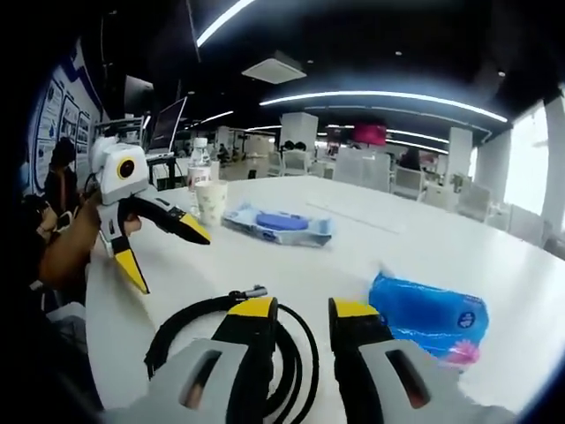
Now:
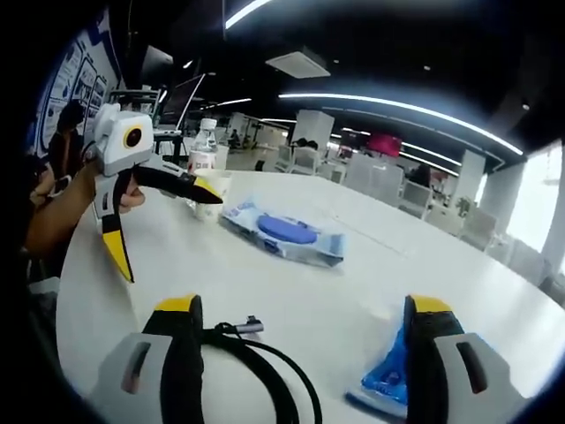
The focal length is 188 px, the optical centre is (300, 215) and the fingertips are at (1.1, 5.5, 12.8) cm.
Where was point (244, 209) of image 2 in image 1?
[242, 210]
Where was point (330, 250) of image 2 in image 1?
[320, 231]
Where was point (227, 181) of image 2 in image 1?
[224, 188]
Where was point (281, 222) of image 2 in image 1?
[276, 217]
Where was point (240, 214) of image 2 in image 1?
[239, 214]
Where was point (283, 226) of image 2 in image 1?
[279, 220]
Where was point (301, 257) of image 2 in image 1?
[295, 241]
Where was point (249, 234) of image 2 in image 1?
[249, 229]
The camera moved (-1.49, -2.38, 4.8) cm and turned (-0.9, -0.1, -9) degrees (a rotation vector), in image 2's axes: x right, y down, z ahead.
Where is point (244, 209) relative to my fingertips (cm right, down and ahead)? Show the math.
Match in image 1: (242, 210)
Lens distortion: too large to triangulate
Depth ≈ 33.8 cm
Right of the camera ≈ -10.5 cm
Down from the camera ≈ -1.1 cm
From the fingertips = (right, down, depth) − fingertips = (-10.5, -1.1, 33.8) − (1.1, 5.5, 12.8) = (-11.6, -6.6, 21.0) cm
Is that point where the fingertips would close? no
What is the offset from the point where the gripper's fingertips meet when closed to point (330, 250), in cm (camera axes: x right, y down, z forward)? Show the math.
Match in image 1: (320, 231)
Lens distortion: small
Corrected for the turn = (320, 231) rotated by (0.9, 0.1, 9) degrees = (318, 231)
Shift in y = 231 − 250 = -19 px
Pixels from centre = 231 − 215 = 16 px
Depth = (focal length × move down − pixels from centre × move ahead) ÷ shift = (188 × (-2.38) − 16 × 4.8) ÷ (-19) = (-447.44 − 76.8) ÷ (-19) = -524.24 ÷ (-19) = 27.6 cm
Right of the camera = (x − centre x) × depth ÷ focal length = (330 − 300) × 27.6 ÷ 188 = 4.4 cm
Down from the camera = (y − centre y) × depth ÷ focal length = (250 − 215) × 27.6 ÷ 188 = 5.1 cm
From the fingertips = (right, down, depth) − fingertips = (4.4, 5.1, 27.6) − (1.1, 5.5, 12.8) = (3.3, -0.4, 14.8) cm
Is that point where the fingertips would close? no
